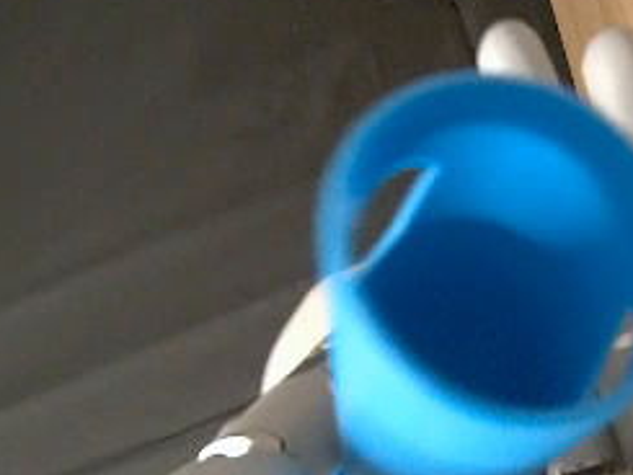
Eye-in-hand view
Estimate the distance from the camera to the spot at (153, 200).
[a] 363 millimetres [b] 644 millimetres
[b]

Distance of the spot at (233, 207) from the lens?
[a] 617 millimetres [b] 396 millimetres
[a]

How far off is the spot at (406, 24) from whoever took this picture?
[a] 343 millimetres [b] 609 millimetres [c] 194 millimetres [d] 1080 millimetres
[b]

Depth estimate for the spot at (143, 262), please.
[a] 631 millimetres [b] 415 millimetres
[a]

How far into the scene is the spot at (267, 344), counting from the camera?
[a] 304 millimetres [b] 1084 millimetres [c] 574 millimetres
[c]

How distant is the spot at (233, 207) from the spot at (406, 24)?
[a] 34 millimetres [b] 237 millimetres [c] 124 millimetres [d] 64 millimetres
[b]

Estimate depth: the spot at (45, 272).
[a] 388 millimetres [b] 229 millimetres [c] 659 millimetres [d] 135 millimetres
[c]

